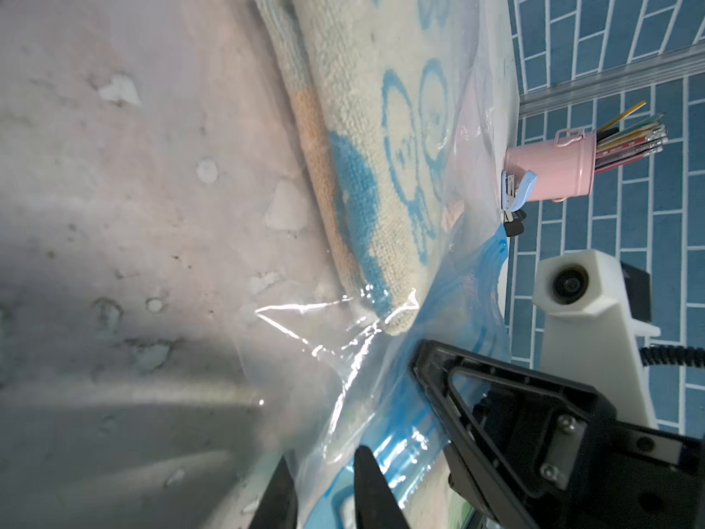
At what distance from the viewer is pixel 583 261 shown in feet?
0.50

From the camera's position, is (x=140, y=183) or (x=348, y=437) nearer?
(x=140, y=183)

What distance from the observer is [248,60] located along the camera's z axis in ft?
0.29

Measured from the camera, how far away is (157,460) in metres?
0.07

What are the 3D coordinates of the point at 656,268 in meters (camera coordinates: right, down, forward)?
(0.533, 0.008, 0.574)

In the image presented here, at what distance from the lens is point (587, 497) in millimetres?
117

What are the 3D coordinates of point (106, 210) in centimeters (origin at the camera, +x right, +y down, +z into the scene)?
(-5.3, -1.1, 6.0)

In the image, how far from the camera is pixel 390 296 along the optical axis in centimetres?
12.8

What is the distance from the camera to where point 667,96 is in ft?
2.04

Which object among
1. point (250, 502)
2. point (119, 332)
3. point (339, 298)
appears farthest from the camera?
point (339, 298)

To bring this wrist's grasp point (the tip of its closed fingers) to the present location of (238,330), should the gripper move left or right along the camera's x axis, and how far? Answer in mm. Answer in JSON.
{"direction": "left", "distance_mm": 27}

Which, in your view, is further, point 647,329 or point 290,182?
point 647,329

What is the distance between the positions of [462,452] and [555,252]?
0.65m

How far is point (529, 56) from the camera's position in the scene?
2.072 feet

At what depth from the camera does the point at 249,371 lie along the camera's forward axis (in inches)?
3.53

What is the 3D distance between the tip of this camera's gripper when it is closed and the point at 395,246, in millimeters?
76

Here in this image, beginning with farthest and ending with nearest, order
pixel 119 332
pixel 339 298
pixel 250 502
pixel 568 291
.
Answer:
pixel 568 291
pixel 339 298
pixel 250 502
pixel 119 332

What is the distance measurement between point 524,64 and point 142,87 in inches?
30.54

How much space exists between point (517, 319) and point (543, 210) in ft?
0.74

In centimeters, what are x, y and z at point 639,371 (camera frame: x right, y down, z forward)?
(12.1, 4.3, 13.5)

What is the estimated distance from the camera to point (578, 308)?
0.493ft

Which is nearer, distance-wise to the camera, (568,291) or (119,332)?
(119,332)

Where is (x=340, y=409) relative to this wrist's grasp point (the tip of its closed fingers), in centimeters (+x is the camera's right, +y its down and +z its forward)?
(0.2, 0.5, 3.9)

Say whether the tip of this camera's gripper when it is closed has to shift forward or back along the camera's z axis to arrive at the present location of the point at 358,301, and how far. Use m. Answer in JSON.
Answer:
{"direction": "forward", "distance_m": 0.039}

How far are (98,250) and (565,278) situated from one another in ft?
0.62

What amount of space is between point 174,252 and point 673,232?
78.6 centimetres

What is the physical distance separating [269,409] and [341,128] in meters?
0.09
